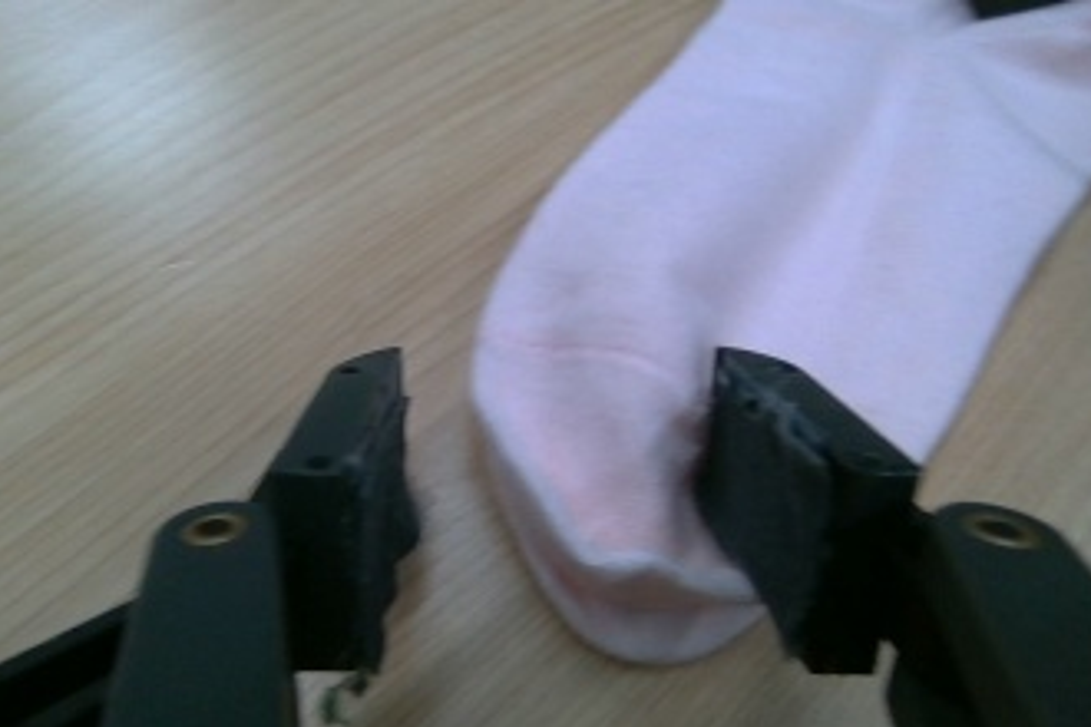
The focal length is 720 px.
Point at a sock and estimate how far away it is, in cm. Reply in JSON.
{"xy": [808, 209], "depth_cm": 12.6}
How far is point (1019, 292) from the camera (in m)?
0.132
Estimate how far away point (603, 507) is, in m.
0.091
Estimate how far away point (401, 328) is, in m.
0.124
